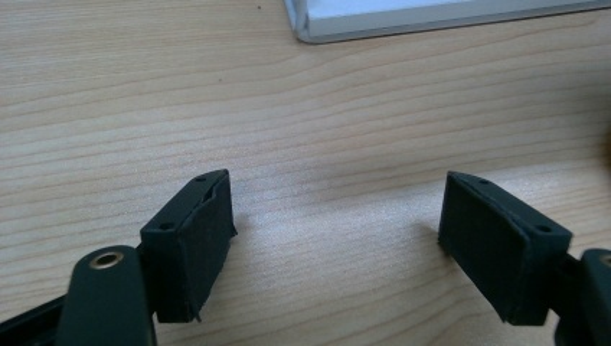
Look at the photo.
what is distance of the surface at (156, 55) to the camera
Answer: 5.9 in
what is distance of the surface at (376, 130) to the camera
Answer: 5.0 in
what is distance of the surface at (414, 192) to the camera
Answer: 4.5 in
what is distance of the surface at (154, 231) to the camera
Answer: 2.4 in
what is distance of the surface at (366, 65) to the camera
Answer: 5.7 in
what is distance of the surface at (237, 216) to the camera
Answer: 4.3 in
